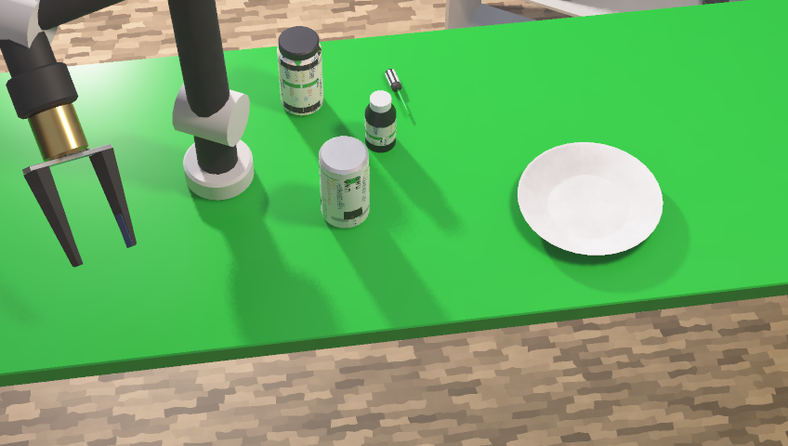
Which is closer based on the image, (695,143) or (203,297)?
(203,297)

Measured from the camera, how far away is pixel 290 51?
2020 millimetres

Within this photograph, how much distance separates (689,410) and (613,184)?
85.1 cm

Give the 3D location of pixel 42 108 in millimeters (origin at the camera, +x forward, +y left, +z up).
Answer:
(1708, 409, 133)

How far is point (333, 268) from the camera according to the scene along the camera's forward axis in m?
1.954

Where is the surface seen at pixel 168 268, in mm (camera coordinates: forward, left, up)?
(1951, 299, -61)

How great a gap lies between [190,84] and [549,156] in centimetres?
51.7

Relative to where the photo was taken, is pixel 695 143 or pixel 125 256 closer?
pixel 125 256

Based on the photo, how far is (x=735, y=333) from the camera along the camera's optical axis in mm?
2855

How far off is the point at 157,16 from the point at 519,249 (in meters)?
1.655

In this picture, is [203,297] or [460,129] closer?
[203,297]

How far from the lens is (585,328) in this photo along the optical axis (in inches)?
112.55

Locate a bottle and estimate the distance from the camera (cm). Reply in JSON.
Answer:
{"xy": [380, 123], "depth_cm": 202.8}

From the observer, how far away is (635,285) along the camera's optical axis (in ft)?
6.364

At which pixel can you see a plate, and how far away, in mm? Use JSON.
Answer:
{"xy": [590, 198], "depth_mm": 2025}

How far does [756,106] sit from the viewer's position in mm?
2137

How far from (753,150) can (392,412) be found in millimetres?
949

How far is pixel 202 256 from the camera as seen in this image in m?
1.964

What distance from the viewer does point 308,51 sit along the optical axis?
79.55 inches
